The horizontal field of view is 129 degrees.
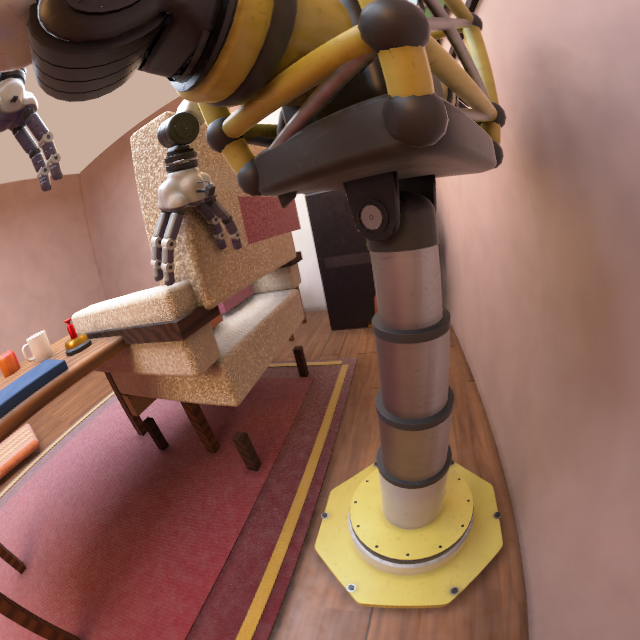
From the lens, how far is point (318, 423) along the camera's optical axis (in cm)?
125.2

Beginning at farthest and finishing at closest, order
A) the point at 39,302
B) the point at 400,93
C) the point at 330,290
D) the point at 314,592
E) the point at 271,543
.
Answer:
the point at 39,302 > the point at 330,290 > the point at 271,543 > the point at 314,592 > the point at 400,93

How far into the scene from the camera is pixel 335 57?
15.9 centimetres

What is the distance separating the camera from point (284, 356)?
6.692ft

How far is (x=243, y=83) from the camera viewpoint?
0.198 m

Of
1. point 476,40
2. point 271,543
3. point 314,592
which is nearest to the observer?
point 476,40

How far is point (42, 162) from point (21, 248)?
393.8 cm

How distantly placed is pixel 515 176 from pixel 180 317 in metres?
0.957

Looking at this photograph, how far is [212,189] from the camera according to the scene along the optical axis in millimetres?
542

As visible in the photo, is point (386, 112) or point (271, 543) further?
point (271, 543)

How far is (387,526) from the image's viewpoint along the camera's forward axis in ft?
1.945

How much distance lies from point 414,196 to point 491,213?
693 mm

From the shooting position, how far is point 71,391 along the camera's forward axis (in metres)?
2.055

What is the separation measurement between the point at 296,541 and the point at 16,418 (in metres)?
0.859

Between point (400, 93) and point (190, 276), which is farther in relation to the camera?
point (190, 276)

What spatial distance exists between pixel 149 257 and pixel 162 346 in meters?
3.180

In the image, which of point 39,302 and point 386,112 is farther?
point 39,302

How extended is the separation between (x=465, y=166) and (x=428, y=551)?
0.786 m

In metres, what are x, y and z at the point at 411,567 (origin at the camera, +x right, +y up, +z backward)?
(0.228, -0.616, -0.488)

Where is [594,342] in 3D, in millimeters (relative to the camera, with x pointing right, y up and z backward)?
(483, -40, -331)

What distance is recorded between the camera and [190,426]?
53.13 inches

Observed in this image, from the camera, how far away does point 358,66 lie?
6.44 inches

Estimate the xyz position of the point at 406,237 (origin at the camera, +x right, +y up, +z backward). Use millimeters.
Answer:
(112, 107, -344)
